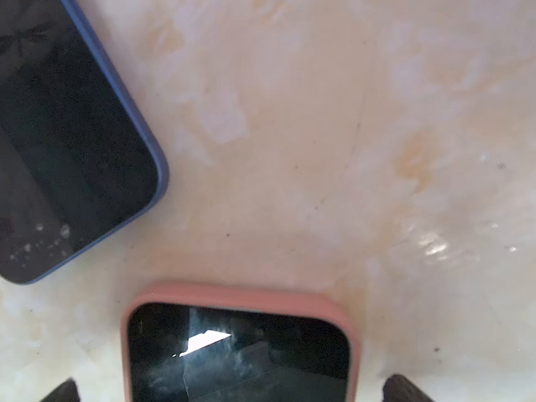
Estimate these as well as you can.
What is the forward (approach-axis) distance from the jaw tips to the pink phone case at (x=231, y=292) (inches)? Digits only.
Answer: 0.7
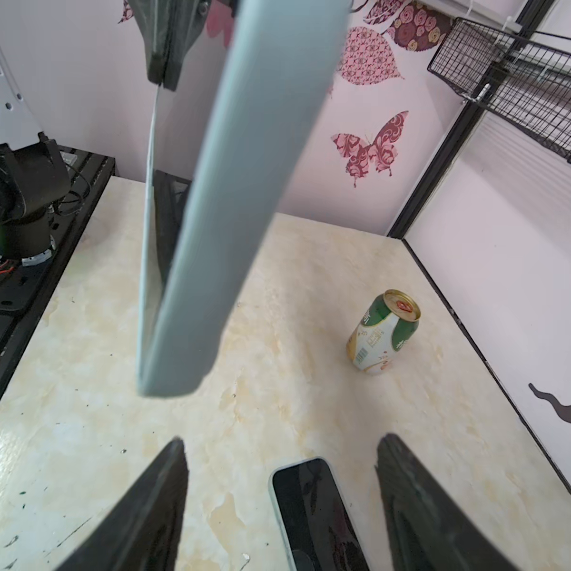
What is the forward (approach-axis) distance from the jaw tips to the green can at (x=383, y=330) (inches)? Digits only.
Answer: 11.4
